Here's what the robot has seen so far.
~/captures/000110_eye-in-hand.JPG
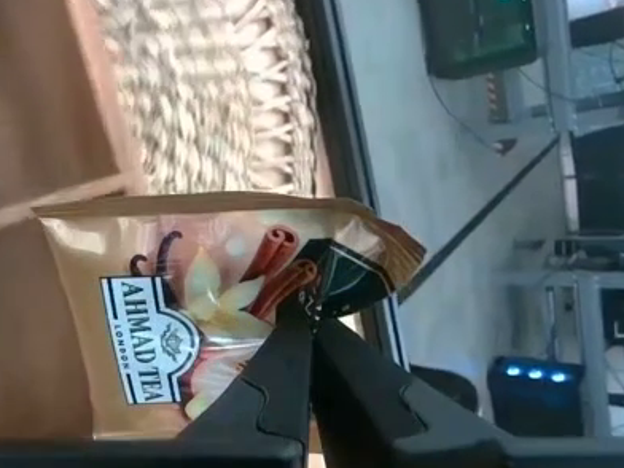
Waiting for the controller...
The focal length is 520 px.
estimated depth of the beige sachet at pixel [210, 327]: 0.10 metres
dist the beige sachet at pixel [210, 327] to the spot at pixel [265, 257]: 0.02 metres
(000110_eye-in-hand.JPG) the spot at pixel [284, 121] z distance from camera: 0.29 metres
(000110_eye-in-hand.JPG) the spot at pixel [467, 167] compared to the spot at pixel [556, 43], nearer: the spot at pixel [556, 43]
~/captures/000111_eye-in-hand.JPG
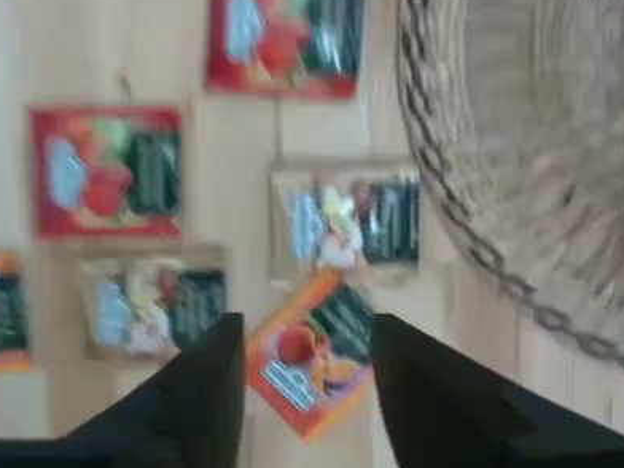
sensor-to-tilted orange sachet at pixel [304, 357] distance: 0.28 metres
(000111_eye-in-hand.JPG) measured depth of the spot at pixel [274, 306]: 0.27 metres
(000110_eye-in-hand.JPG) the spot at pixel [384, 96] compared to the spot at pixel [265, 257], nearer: the spot at pixel [265, 257]
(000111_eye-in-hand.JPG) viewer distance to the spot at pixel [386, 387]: 0.10 metres
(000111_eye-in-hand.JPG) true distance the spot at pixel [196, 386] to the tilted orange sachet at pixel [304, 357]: 0.21 metres
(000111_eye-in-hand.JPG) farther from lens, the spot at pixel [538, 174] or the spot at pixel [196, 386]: the spot at pixel [538, 174]
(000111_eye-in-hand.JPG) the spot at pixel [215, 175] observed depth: 0.26 metres
